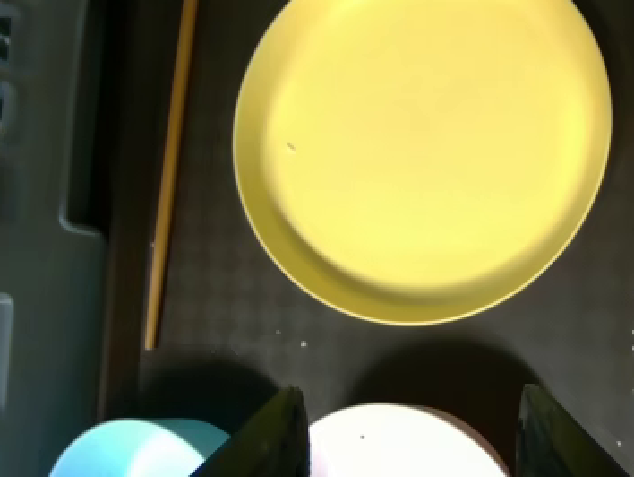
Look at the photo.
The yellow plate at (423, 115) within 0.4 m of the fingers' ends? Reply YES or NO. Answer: YES.
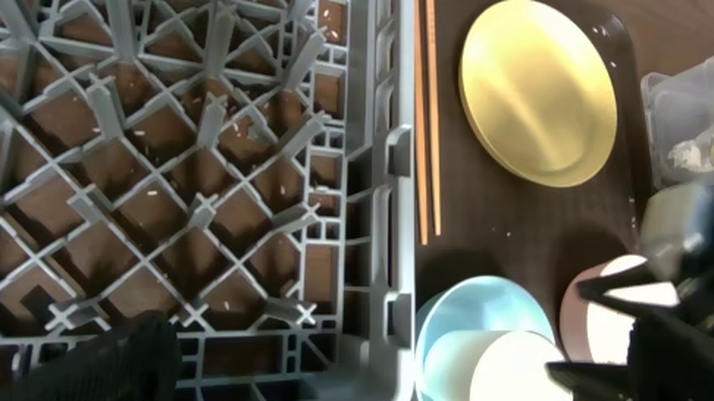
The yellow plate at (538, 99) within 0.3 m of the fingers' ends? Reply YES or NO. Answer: NO.
